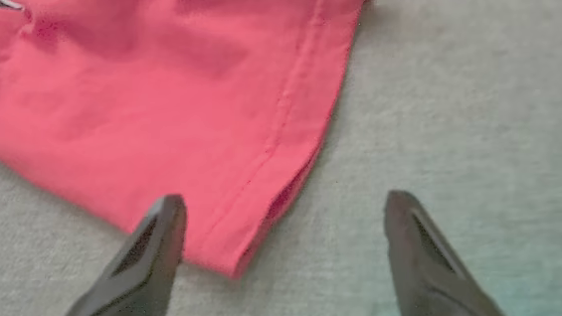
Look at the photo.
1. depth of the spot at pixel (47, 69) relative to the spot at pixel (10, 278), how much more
0.062 meters
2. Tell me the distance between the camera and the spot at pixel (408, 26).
0.194 meters
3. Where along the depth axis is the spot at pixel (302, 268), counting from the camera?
0.137 meters
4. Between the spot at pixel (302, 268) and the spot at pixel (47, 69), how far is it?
0.155 meters
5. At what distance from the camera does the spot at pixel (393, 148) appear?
0.154 meters
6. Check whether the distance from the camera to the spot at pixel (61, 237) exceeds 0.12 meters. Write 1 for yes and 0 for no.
1
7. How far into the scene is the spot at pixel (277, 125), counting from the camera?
0.163 meters
